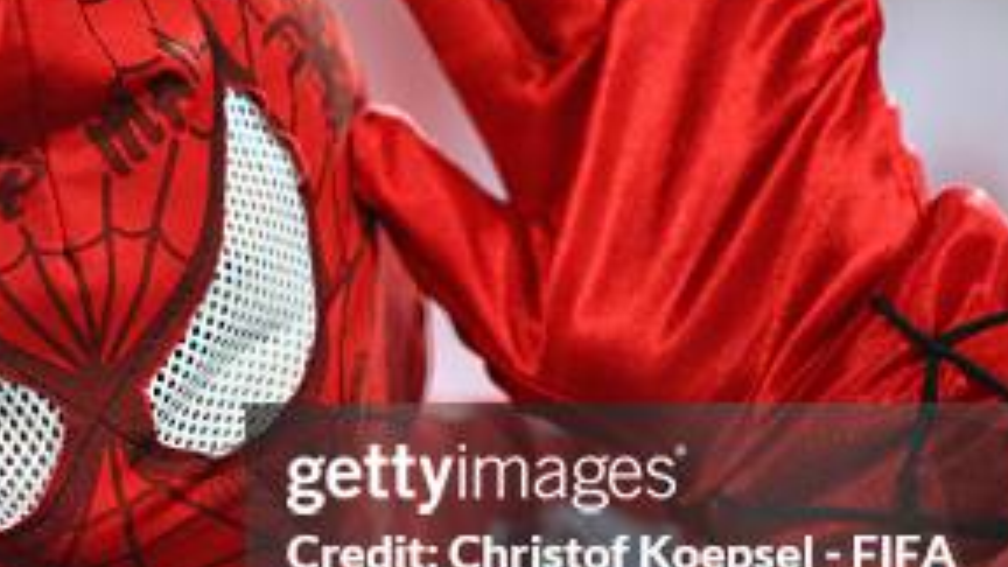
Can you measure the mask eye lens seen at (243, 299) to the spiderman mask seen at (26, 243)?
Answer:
Roughly 6.0 centimetres in a straight line.
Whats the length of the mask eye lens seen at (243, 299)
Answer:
Around 8.8 centimetres long.
